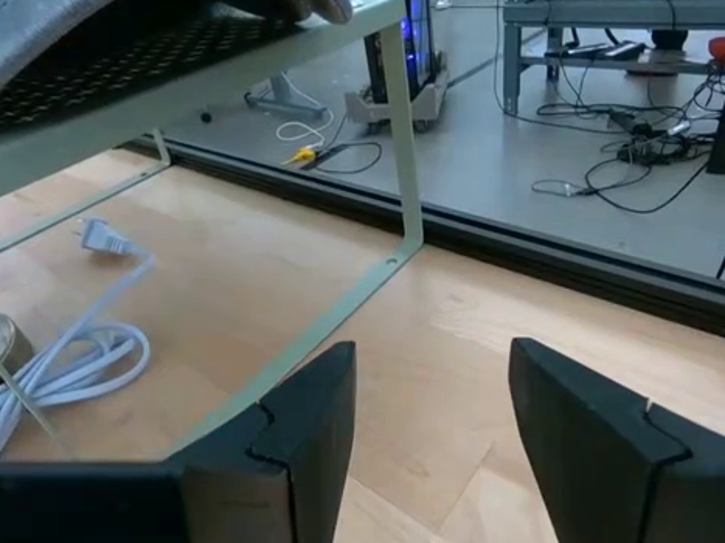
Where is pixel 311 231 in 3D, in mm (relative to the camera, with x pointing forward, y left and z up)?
(374, 38, 29)

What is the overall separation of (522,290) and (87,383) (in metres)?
0.248

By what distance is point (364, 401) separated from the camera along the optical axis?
0.241 metres

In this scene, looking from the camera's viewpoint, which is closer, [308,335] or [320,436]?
[320,436]

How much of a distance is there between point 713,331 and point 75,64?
1.071ft

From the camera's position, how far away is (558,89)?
2.864 m

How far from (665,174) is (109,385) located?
7.282 ft

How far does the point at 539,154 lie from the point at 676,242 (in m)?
0.822

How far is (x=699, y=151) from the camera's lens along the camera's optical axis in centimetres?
206.3

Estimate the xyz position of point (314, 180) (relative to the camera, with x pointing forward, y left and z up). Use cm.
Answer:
(41.6, 3.9, 7.5)

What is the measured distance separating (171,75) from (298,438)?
0.168 m

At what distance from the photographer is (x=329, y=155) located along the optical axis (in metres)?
2.618

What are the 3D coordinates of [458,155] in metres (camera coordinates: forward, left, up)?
(2.374, -0.463, 0.553)

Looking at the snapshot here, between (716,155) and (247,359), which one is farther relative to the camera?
(716,155)

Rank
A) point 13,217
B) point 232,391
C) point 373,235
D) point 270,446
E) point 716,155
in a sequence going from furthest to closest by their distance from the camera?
point 716,155
point 13,217
point 373,235
point 232,391
point 270,446

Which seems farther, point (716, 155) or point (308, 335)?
point (716, 155)

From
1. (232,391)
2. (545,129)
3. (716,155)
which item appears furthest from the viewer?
(545,129)

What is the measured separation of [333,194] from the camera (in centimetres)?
38.8

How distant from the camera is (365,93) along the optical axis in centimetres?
273.9

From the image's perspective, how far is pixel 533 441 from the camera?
0.090 meters

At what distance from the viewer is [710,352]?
22.9cm

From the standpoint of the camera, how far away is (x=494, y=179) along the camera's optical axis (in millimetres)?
2143

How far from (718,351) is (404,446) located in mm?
156
